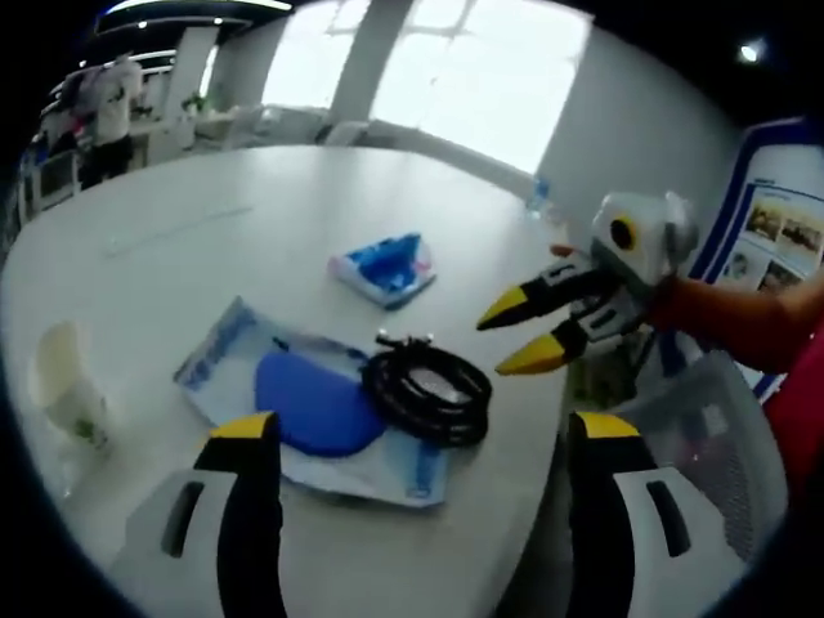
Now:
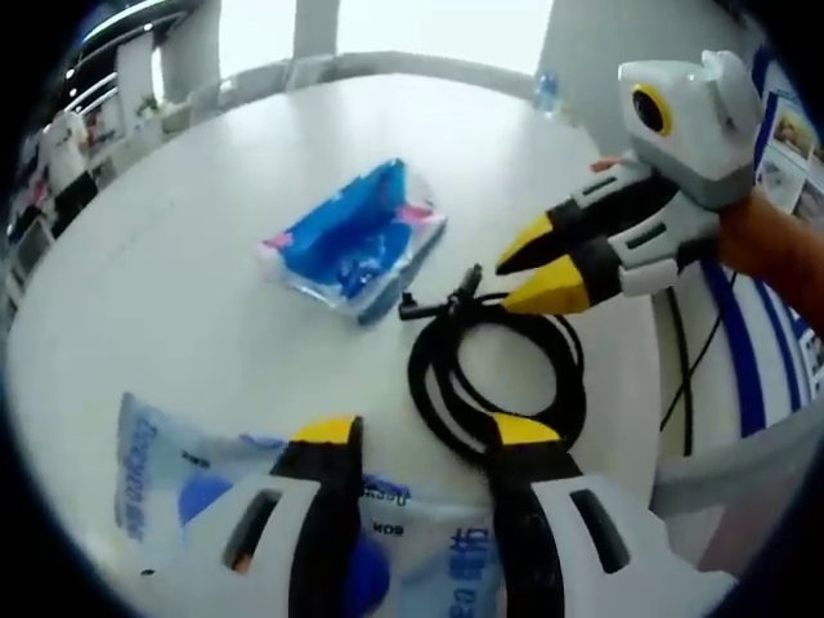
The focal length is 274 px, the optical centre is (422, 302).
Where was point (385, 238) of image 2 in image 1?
[402, 275]
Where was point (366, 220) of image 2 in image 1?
[395, 262]
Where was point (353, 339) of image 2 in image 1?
[380, 316]
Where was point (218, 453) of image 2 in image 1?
[298, 344]
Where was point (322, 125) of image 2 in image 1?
[359, 191]
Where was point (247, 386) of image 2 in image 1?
[319, 322]
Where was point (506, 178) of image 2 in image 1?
[481, 259]
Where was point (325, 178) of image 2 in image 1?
[365, 232]
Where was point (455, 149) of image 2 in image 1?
[450, 234]
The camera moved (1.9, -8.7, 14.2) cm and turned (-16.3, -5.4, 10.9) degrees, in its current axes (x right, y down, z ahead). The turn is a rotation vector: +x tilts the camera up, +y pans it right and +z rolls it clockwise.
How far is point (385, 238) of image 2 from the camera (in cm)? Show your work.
Same point in image 1: (402, 275)
Lens distortion: small
Without the rotation = (402, 275) rotated by (16.3, 5.4, -10.9) degrees = (415, 195)
Disparity in y = 195 − 238 = -43 px
Pixels from centre = 195 − 302 = -107 px
Depth = (focal length × move down − pixels from centre × move ahead) ÷ disparity = (274 × (-8.7) − (-107) × 14.2) ÷ (-43) = (-2383.8 − (-1519.4)) ÷ (-43) = -864.4 ÷ (-43) = 20.1 cm
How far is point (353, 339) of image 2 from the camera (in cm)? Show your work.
Same point in image 1: (380, 316)
Lens distortion: small
Without the rotation = (380, 316) rotated by (16.3, 5.4, -10.9) degrees = (401, 243)
Disparity in y = 243 − 339 = -96 px
Pixels from centre = 243 − 302 = -59 px
Depth = (focal length × move down − pixels from centre × move ahead) ÷ disparity = (274 × (-8.7) − (-59) × 14.2) ÷ (-96) = (-2383.8 − (-837.8)) ÷ (-96) = -1546 ÷ (-96) = 16.1 cm
